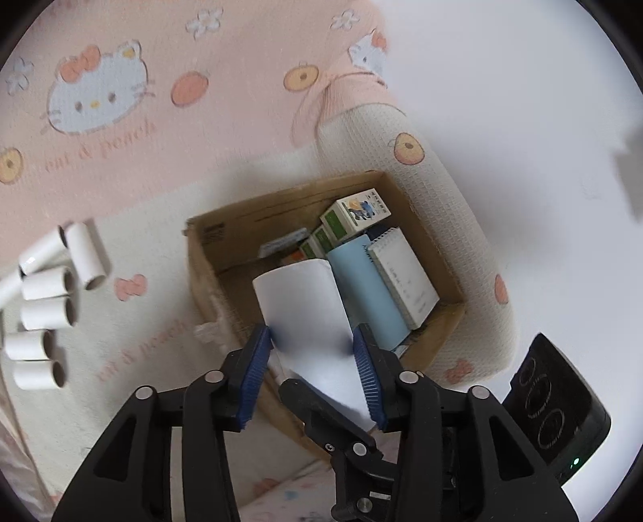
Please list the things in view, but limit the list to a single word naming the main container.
Box
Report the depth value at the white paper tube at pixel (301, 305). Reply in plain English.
The camera is 0.120 metres from the white paper tube at pixel (301, 305).
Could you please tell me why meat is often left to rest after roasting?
Resting helps the meat keep more of its juices when it is sliced.
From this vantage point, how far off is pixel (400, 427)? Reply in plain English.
Around 0.066 metres.
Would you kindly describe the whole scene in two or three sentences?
A black gripper with blue pads is holding a white tube above an open cardboard box that contains a light blue item, a small spiral-bound notepad and some small packages. The box rests on a pink and cream cloth printed with Hello Kitty designs, and several more white tubes lie to the left. A plain white surface is visible on the right.
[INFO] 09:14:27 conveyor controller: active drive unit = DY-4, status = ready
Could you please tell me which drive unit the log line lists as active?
The active drive unit is DY-4.
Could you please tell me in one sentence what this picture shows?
A black gripper with blue pads holds a white tube over an open cardboard box on a Hello Kitty cloth.
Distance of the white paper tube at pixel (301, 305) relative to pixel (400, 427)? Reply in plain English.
Close to 0.073 metres.
